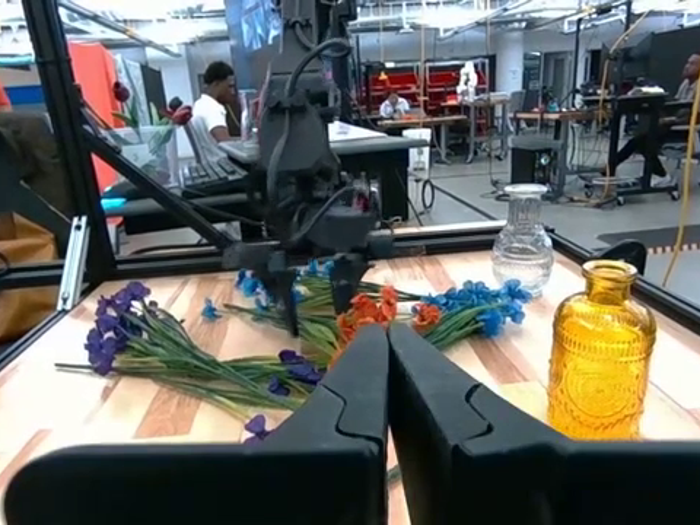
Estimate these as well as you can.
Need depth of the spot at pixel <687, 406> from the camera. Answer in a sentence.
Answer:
The scene depth at the spot at pixel <687, 406> is 36.8 cm.
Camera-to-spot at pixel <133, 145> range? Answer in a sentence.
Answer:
The spot at pixel <133, 145> has a depth from the camera of 132.0 cm.
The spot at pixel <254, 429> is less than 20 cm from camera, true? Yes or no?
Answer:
no
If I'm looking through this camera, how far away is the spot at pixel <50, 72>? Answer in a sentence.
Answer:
By my estimate, the spot at pixel <50, 72> is 68.8 cm from the camera.
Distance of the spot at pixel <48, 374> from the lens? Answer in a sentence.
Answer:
Seen from the camera, the spot at pixel <48, 374> lies at a depth of 50.6 cm.
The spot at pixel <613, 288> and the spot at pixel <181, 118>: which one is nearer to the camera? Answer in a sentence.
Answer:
Out of the spot at pixel <613, 288> and the spot at pixel <181, 118>, closest to the camera is the spot at pixel <613, 288>.
